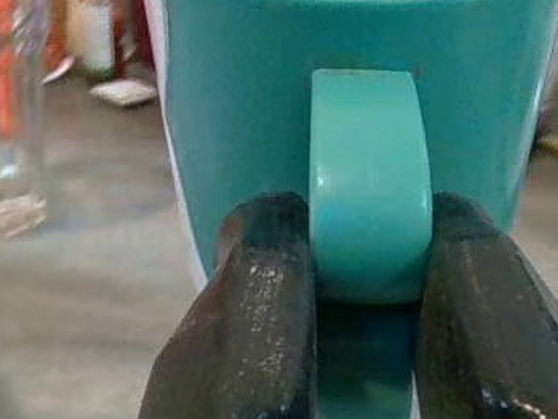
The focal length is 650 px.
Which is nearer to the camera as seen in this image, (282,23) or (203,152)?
(282,23)

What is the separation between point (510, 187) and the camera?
12.6cm

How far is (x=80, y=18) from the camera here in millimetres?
529

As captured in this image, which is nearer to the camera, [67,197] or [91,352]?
[91,352]

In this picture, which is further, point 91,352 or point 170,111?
point 91,352

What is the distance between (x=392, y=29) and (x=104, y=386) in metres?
0.188

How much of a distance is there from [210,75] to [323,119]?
3.0 centimetres

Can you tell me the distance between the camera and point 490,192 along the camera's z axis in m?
0.120

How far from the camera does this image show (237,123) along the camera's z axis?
0.360 feet

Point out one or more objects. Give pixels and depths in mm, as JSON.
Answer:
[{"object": "teal mug", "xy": [360, 72], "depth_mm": 95}]

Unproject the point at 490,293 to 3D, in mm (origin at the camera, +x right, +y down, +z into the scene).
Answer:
(22, 9, 67)

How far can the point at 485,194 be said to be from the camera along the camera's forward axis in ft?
0.394

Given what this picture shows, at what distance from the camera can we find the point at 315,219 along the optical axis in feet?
0.253

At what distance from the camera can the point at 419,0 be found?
91 millimetres

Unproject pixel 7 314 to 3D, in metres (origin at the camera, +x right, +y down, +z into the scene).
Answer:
(-0.109, 0.042, 0.270)

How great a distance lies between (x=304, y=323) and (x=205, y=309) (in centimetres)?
1.1

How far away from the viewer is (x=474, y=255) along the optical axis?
73 millimetres

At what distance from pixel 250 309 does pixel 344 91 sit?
0.123 ft
